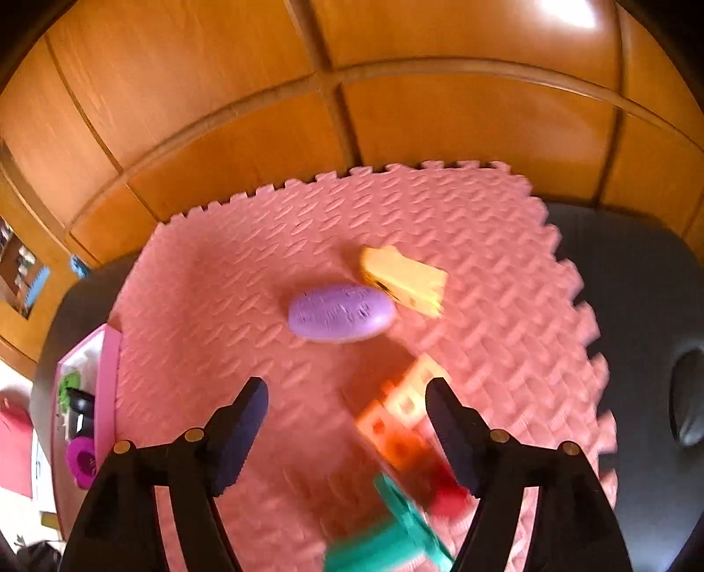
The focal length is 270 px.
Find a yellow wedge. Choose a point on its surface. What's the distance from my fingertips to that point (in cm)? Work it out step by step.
Where the fingertips would meet: at (348, 381), depth ≈ 12.9 cm
Yellow wedge: at (407, 280), depth ≈ 18.1 cm
Ahead = object depth - fingertip depth = 18.1 - 12.9 = 5.2 cm
Right of the fingertips ≈ 4.0 cm
Down from the fingertips ≈ -5.5 cm
Straight-line distance = √(ahead² + right² + down²) = √(5.2² + 4.0² + (-5.5)²) = 8.6 cm
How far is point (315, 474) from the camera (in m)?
0.151
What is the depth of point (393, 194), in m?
0.271
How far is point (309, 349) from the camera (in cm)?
19.9
